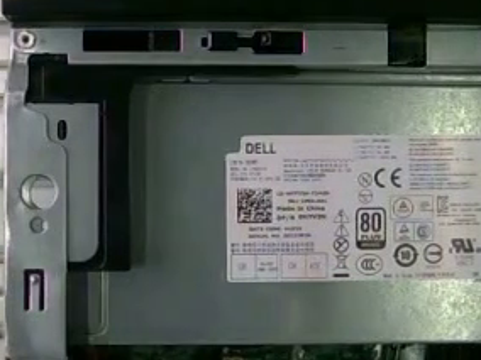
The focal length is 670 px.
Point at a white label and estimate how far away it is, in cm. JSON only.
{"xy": [348, 205], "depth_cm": 19.6}
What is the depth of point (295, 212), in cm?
19.5
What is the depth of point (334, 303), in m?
0.196
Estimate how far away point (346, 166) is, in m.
0.195
